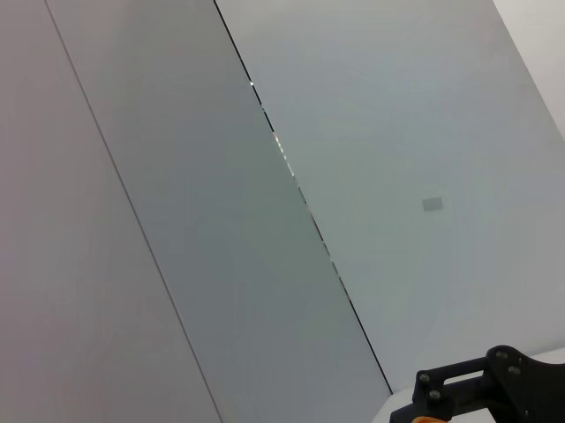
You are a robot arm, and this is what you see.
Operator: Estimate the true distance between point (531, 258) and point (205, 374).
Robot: Looks like 49.4 cm.
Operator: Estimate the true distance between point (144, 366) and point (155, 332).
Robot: Looks like 3.6 cm.
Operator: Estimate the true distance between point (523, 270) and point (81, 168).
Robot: Looks like 61.0 cm.
